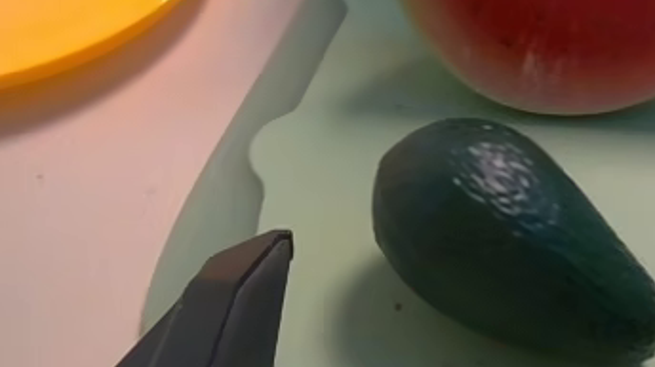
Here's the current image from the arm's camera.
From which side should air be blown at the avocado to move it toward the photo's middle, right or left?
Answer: Right.
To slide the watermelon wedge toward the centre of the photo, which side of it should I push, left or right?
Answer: Right.
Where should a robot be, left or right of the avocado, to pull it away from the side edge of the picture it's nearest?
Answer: Left.
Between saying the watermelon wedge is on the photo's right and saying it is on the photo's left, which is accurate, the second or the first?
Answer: The first.
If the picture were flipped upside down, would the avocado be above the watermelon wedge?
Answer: Yes.
